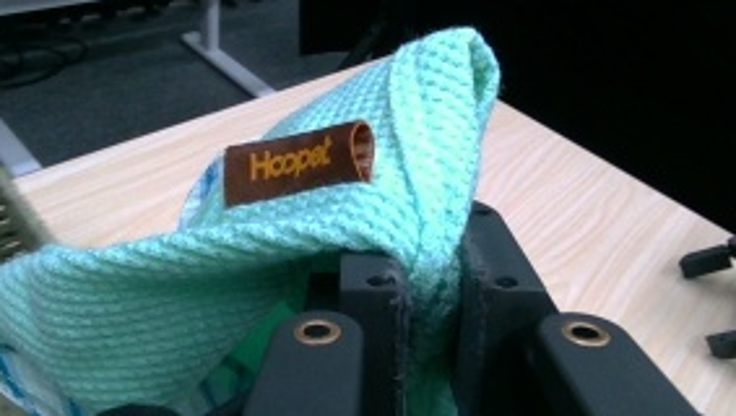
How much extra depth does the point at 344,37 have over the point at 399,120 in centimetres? 167.3 centimetres.
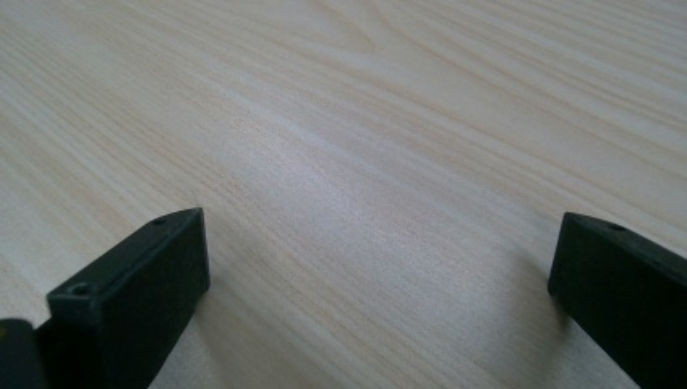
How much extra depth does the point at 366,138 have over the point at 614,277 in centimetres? 5.4 centimetres.
